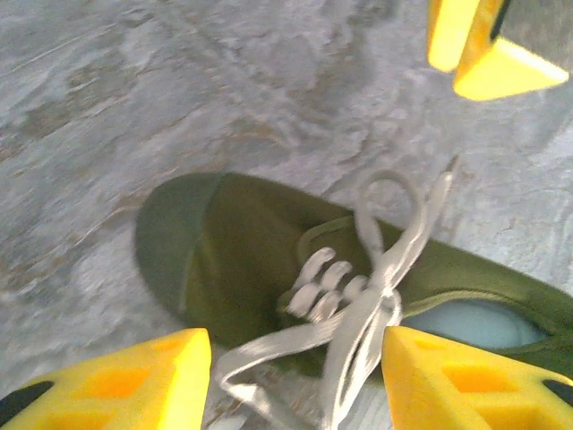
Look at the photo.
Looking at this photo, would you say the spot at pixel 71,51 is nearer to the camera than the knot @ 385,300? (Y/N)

N

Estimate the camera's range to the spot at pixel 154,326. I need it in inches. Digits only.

8.1

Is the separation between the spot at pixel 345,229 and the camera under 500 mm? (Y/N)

Y

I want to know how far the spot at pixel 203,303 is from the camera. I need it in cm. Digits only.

18.1

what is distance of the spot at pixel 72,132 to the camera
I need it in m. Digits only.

0.249

